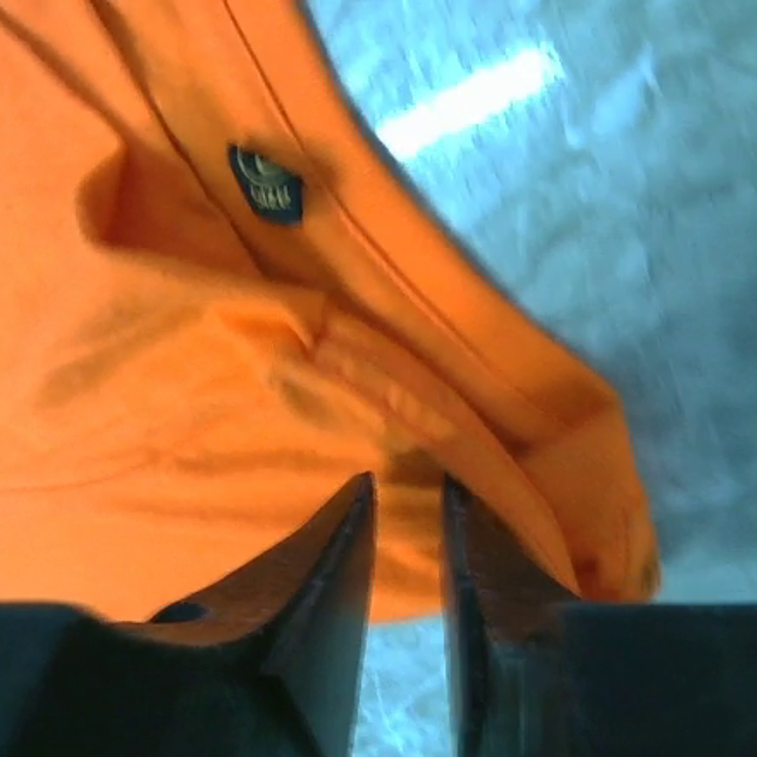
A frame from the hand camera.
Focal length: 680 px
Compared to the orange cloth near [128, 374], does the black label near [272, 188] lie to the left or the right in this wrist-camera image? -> right
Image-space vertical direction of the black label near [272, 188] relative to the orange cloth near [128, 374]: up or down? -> up
